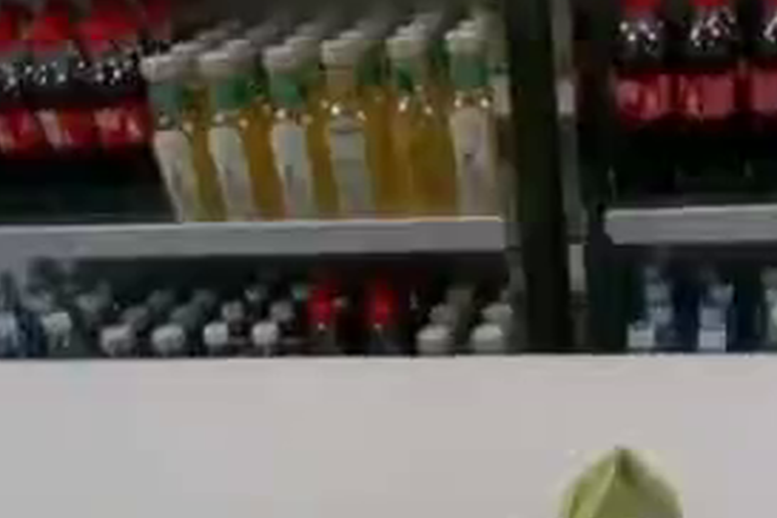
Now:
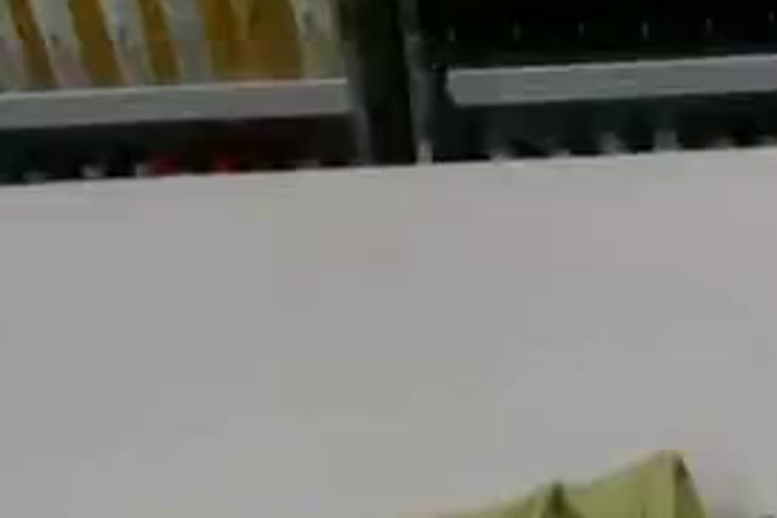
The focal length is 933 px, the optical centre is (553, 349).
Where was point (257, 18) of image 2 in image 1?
[418, 154]
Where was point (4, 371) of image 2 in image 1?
out of view
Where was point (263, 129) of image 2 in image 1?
[419, 256]
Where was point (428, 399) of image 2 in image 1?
out of view
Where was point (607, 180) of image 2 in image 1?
out of view
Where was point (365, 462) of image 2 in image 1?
out of view
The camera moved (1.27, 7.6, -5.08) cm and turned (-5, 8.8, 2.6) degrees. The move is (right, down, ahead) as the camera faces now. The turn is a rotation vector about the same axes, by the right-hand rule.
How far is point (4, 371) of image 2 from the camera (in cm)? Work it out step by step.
In image 1: out of view, so can't triangulate
Depth by eye: about 40.8 cm
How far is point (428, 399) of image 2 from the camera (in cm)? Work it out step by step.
In image 1: out of view, so can't triangulate
Depth by eye: about 37.6 cm
